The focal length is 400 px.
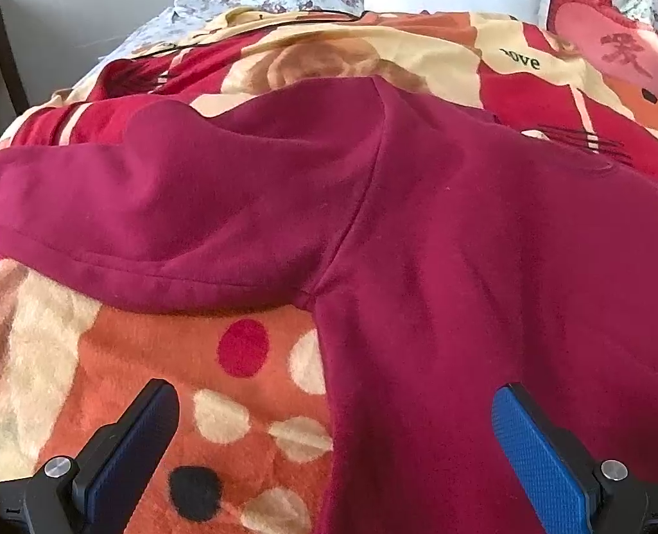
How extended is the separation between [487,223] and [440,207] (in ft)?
0.094

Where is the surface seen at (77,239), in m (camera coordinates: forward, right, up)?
(0.219, -0.163, 0.019)

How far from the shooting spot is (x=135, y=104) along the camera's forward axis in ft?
0.944

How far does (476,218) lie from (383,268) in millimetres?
59

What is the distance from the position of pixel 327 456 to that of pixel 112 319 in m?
0.141

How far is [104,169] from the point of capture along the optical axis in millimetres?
244

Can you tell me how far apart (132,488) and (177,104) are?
0.207 metres

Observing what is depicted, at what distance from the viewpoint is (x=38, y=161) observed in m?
0.268

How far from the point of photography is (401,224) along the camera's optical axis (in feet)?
0.705

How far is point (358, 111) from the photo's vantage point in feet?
0.819

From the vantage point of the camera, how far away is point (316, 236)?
0.210 meters

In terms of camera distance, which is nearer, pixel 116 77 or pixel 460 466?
pixel 460 466

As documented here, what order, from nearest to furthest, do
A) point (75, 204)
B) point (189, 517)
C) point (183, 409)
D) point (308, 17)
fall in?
point (189, 517) < point (183, 409) < point (75, 204) < point (308, 17)

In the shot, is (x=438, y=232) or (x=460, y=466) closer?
(x=460, y=466)

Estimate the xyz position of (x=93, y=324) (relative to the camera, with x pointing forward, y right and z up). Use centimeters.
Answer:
(19.7, -13.6, -3.2)

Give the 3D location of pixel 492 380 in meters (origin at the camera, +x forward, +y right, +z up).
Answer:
(0.166, 0.075, -0.052)

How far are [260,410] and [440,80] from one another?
1.129 feet

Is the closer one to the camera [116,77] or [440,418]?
[440,418]

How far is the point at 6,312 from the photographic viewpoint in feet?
0.616

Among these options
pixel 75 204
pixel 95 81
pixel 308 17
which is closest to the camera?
pixel 75 204

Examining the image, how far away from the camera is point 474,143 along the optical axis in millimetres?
236

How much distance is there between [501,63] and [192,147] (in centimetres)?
39.0

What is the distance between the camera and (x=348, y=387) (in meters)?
0.175
